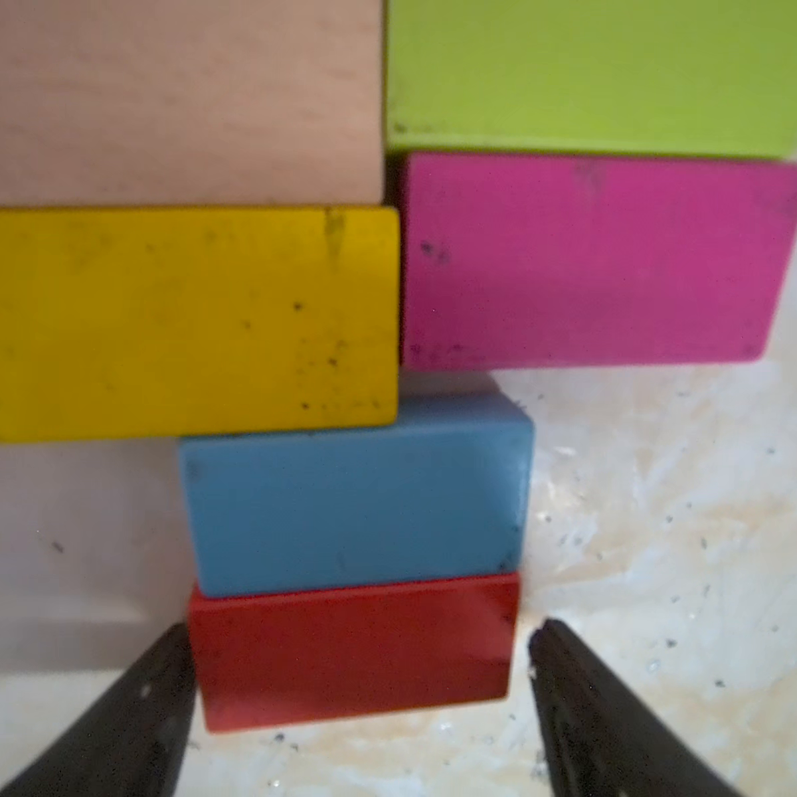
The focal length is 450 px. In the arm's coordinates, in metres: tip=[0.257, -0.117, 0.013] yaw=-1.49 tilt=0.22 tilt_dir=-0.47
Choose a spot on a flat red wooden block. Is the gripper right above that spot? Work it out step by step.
Flat red wooden block: at (355, 656)
Going straight down, the gripper lands at: (364, 647)
Gap right in the image ≈ -0.002 m
Gap up in the image ≈ 0.007 m (as if seen from straight overhead; perspective puts the point's pixel below the landing spot)
Image right, in the arm's axes = (cos(yaw), sin(yaw)) = (cos(-1.49), sin(-1.49)) = (0.081, -0.997)
Image up, in the arm's axes = (-sin(yaw), cos(yaw)) = (0.997, 0.081)
Move = gap right * image right + gap up * image up = -0.002 * (0.081, -0.997) + 0.007 * (0.997, 0.081) = (0.007, 0.003) m
Goal = tip + move = (0.257, -0.117) + (0.007, 0.003) = (0.264, -0.114) m
Length of the move = sqrt(0.007^2 + 0.003^2) = 0.008 m
Lined up (within 0.02 m)? 0.008 < 0.02, so yes
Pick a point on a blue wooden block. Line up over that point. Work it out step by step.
Blue wooden block: at (355, 507)
Going straight down, the gripper lands at: (364, 647)
Gap right in the image ≈ -0.002 m
Gap up in the image ≈ 0.036 m
Image right, in the arm's axes = (cos(yaw), sin(yaw)) = (cos(-1.49), sin(-1.49)) = (0.081, -0.997)
Image up, in the arm's axes = (-sin(yaw), cos(yaw)) = (0.997, 0.081)
Move = gap right * image right + gap up * image up = -0.002 * (0.081, -0.997) + 0.036 * (0.997, 0.081) = (0.036, 0.005) m
Goal = tip + move = (0.257, -0.117) + (0.036, 0.005) = (0.293, -0.112) m
Length of the move = sqrt(0.036^2 + 0.005^2) = 0.036 m
Lined up to begin with (within 0.02 m)? 0.036 >= 0.02, so no
